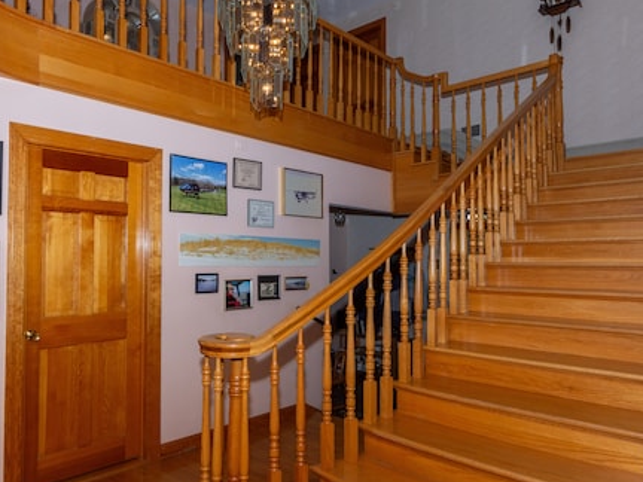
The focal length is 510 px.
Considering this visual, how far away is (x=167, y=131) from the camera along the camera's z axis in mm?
3654

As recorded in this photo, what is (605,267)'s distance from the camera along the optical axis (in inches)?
121

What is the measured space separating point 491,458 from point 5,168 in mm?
2920

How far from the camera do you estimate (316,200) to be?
4746mm

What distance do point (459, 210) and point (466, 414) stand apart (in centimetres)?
141

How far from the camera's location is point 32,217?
3019mm

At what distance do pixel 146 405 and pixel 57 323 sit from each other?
842mm

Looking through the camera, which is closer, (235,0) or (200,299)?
(235,0)

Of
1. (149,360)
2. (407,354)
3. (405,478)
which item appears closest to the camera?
(405,478)

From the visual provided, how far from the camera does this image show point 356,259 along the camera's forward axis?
25.3ft

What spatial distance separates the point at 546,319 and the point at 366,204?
2.55 metres

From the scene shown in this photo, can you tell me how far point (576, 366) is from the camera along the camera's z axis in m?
2.44

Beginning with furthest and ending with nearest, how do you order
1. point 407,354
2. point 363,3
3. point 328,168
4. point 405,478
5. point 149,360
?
1. point 363,3
2. point 328,168
3. point 149,360
4. point 407,354
5. point 405,478

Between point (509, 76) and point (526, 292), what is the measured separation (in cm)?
269

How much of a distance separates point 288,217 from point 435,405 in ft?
7.71

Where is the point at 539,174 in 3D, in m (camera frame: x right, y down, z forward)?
(1.79, -0.55, 4.33)

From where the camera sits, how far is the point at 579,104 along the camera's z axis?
5.44 meters

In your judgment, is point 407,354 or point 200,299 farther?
point 200,299

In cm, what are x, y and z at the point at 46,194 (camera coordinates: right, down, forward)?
(-170, -29, 311)

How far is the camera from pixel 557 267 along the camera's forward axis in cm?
325

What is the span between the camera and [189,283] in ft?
12.4

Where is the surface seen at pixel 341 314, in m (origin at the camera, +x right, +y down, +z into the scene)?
(0.25, 0.95, 6.63)

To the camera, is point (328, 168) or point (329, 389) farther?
point (328, 168)
